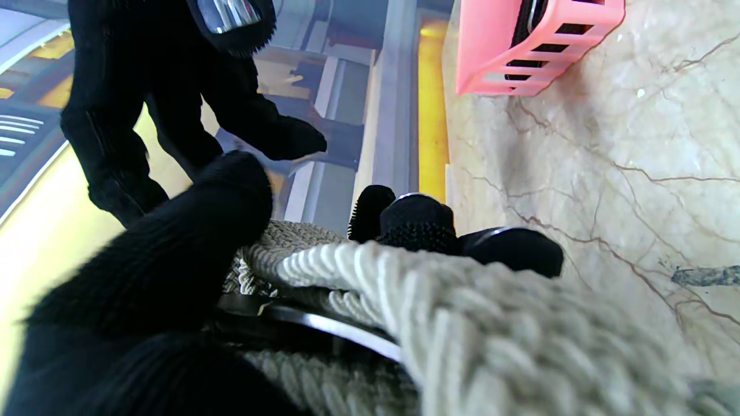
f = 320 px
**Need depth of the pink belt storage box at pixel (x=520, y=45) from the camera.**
23.4cm

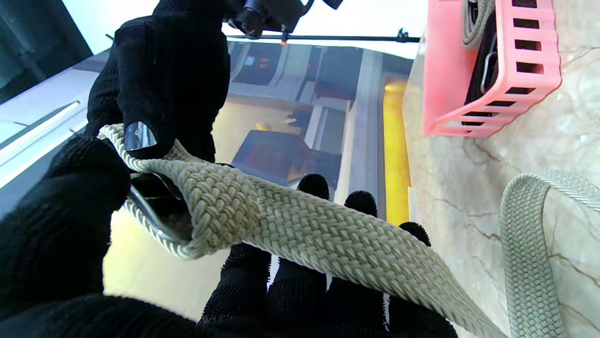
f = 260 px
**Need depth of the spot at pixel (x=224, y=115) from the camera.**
72.8cm

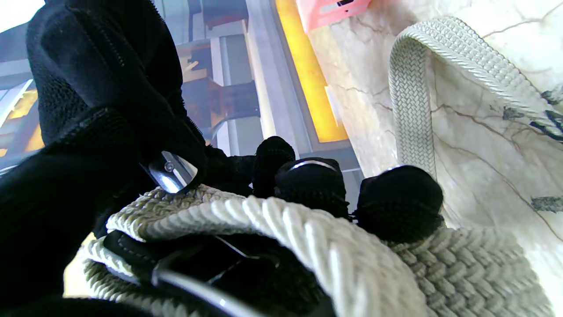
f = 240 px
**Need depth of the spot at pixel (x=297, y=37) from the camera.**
67.4cm

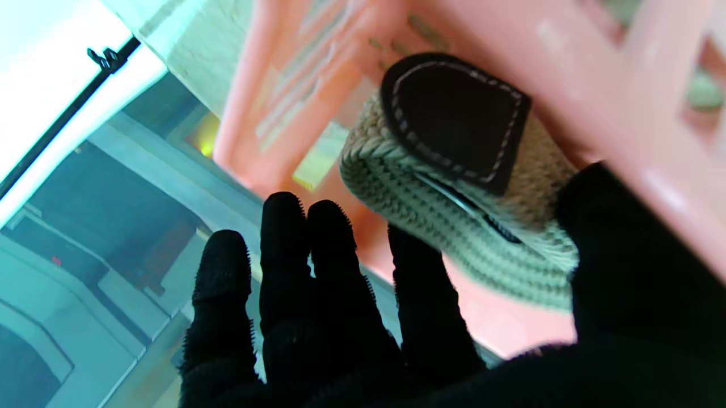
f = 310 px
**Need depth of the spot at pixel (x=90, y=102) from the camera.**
53.3cm

